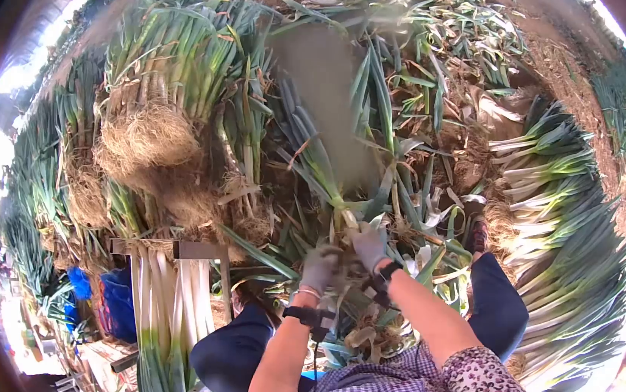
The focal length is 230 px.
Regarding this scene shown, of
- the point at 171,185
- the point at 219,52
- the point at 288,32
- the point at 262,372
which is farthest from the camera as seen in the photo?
the point at 288,32

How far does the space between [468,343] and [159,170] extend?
2.543 ft

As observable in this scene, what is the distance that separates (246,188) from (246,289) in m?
0.325

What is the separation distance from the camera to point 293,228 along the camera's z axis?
720 millimetres

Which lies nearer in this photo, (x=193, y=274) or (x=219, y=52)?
(x=193, y=274)

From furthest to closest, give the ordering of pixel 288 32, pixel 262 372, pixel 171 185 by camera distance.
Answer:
1. pixel 288 32
2. pixel 171 185
3. pixel 262 372

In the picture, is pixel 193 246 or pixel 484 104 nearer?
pixel 193 246

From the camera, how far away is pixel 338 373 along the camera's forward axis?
40.0 cm

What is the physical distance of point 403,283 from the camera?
1.245 ft

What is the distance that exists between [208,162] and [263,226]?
0.942 ft

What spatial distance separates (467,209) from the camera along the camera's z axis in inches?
28.71

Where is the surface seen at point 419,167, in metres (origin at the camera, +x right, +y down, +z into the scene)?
(0.377, -0.105, 0.763)

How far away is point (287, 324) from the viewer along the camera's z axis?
14.16 inches

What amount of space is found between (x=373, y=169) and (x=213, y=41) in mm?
765

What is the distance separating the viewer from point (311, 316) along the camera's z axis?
1.258 feet

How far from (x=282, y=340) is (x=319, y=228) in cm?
41.8

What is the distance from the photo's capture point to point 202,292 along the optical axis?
525 mm

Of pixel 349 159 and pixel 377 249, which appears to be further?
pixel 349 159

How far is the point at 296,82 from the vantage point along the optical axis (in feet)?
2.786

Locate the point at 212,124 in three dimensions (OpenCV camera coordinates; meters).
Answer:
(-0.347, -0.245, 0.718)

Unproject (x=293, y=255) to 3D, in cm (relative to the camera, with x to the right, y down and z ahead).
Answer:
(-6.2, 18.2, 69.7)

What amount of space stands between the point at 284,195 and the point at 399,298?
0.517 meters

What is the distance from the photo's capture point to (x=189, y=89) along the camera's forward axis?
2.171ft
